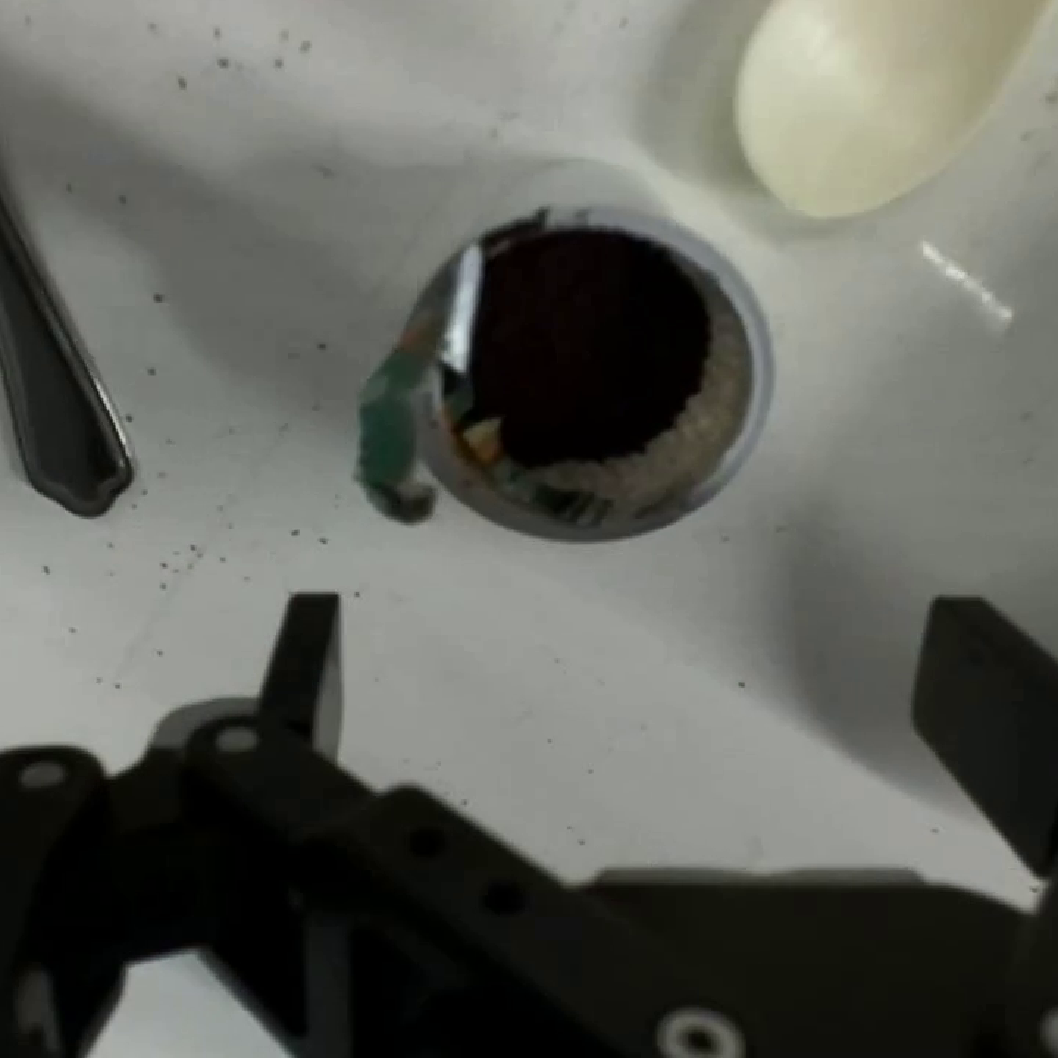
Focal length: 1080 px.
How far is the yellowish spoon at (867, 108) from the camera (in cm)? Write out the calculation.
Actual size ≈ 3.8 cm
Edge pixels: (735, 108), (989, 108)
Size in the image = 989 − 735 = 254 px
Distance from the camera = focal length × actual size / size in the image = 1080 × 3.8 / 254 = 16.2 cm
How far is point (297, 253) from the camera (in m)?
0.185
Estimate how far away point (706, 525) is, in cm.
20.8
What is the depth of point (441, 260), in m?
0.183
